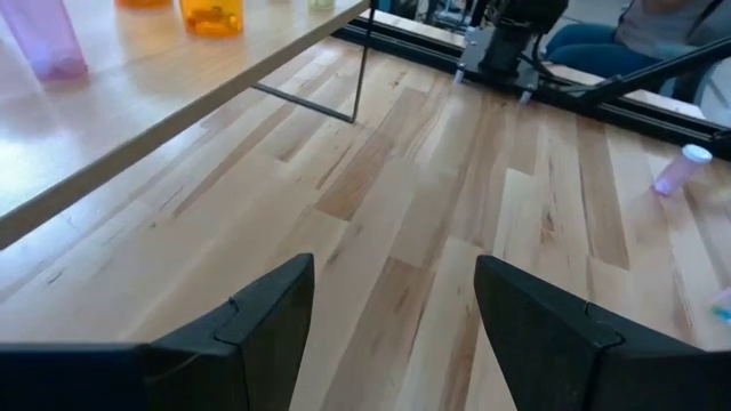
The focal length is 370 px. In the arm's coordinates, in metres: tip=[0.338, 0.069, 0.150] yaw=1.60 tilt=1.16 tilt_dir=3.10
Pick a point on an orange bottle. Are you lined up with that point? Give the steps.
Orange bottle: pixel (211, 16)
Spot straight below the gripper: below the picture
Offset right in the picture ≈ -0.113 m
Offset up in the picture ≈ 0.194 m
Picture right, in the arm's axes = (cos(yaw), sin(yaw)) = (cos(1.60), sin(1.60)) = (-0.029, 1.000)
Picture up, in the arm's axes = (-sin(yaw), cos(yaw)) = (-1.000, -0.029)
Move = offset right × picture right + offset up × picture up = -0.113 × (-0.029, 1.000) + 0.194 × (-1.000, -0.029) = (-0.191, -0.119) m
New position = tip + move = (0.338, 0.069) + (-0.191, -0.119) = (0.147, -0.050) m
Length of the move = √((-0.191)² + (-0.119)²) = 0.225 m
Lined up (within 0.02 m)? 0.225 ≥ 0.02, so no
